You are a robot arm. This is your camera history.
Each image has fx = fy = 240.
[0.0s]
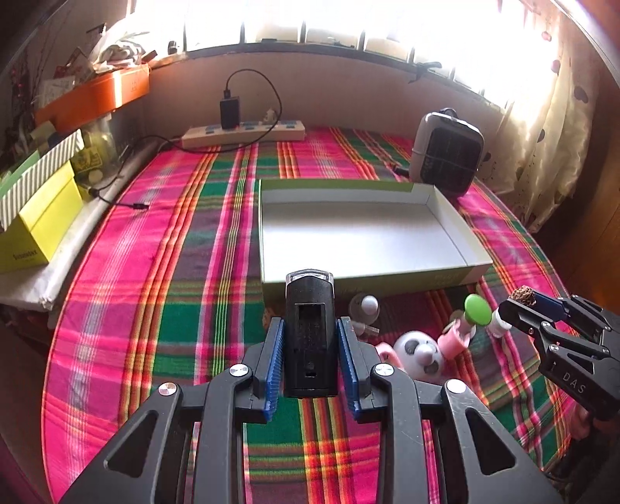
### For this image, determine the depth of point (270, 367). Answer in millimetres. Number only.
79

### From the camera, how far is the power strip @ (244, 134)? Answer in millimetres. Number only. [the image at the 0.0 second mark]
409

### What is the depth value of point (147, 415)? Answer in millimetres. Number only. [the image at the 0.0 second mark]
49

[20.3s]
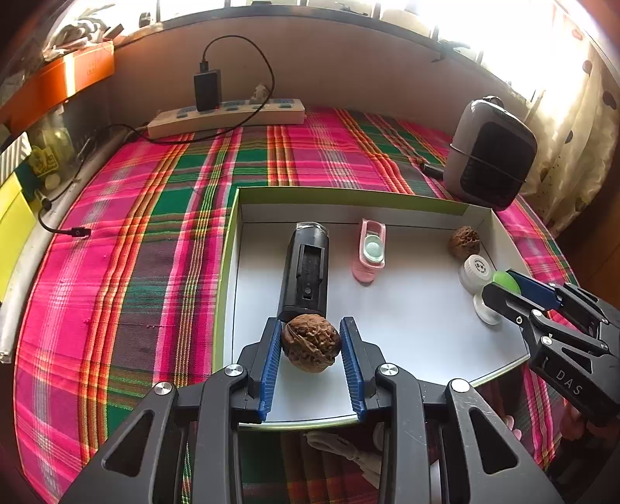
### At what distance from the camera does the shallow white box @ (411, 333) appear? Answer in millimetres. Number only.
142

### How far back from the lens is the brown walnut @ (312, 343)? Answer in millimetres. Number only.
109

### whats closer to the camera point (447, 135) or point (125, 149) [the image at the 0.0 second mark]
point (447, 135)

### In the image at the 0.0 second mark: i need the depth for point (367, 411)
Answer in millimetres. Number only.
63

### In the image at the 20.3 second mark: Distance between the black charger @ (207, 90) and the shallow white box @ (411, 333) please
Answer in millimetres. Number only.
401

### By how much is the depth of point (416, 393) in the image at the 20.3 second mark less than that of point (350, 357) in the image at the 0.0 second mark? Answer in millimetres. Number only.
21

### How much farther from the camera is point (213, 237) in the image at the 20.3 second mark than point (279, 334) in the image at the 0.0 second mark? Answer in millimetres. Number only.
70

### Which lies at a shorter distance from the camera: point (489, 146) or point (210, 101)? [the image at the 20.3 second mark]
point (489, 146)

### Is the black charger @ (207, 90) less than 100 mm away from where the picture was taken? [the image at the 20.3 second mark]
No.

